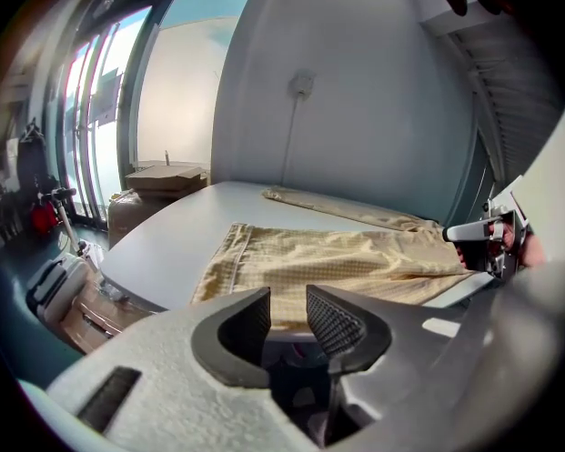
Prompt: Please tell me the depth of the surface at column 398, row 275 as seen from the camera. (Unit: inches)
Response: 6.9 in.

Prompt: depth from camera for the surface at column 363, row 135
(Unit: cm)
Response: 57.9 cm.

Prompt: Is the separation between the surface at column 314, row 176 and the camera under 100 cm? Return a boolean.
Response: True

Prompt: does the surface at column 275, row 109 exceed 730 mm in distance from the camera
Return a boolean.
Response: False

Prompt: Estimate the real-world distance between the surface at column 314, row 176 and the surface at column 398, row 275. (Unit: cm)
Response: 59.5 cm.

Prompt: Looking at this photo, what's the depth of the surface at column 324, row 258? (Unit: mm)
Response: 183 mm.

